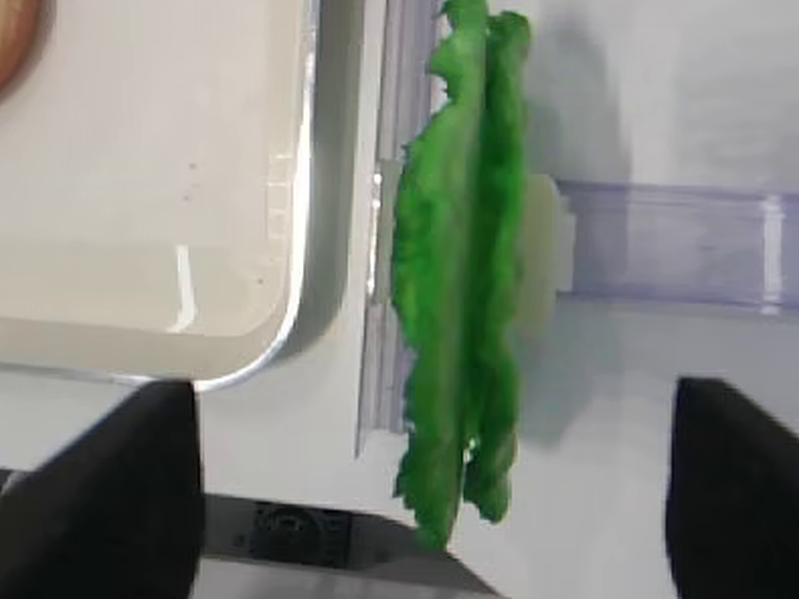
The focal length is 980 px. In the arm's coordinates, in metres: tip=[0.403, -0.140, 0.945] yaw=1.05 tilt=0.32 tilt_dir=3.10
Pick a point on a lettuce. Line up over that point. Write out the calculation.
Lettuce: at (470, 274)
Where the gripper would land: (480, 347)
Offset right in the image ~ -0.002 m
Offset up in the image ~ 0.014 m
Image right, in the arm's axes = (cos(yaw), sin(yaw)) = (cos(1.05), sin(1.05)) = (0.498, 0.867)
Image up, in the arm's axes = (-sin(yaw), cos(yaw)) = (-0.867, 0.498)
Move = offset right * image right + offset up * image up = -0.002 * (0.498, 0.867) + 0.014 * (-0.867, 0.498) = (-0.013, 0.005) m
Target = tip + move = (0.403, -0.140) + (-0.013, 0.005) = (0.390, -0.135) m
Length of the move = sqrt((-0.013)**2 + 0.005**2) = 0.014 m
Lined up to begin with (within 0.02 m)? 0.014 < 0.02, so yes
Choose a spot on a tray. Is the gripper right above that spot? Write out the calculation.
Tray: at (219, 334)
Where the gripper would land: (480, 347)
Offset right in the image ~ -0.090 m
Offset up in the image ~ -0.020 m
Image right, in the arm's axes = (cos(yaw), sin(yaw)) = (cos(1.05), sin(1.05)) = (0.498, 0.867)
Image up, in the arm's axes = (-sin(yaw), cos(yaw)) = (-0.867, 0.498)
Move = offset right * image right + offset up * image up = -0.090 * (0.498, 0.867) + (-0.020) * (-0.867, 0.498) = (-0.027, -0.088) m
Target = tip + move = (0.403, -0.140) + (-0.027, -0.088) = (0.376, -0.228) m
Length of the move = sqrt((-0.027)**2 + (-0.088)**2) = 0.092 m
Lined up (within 0.02 m)? 0.092 >= 0.02, so no
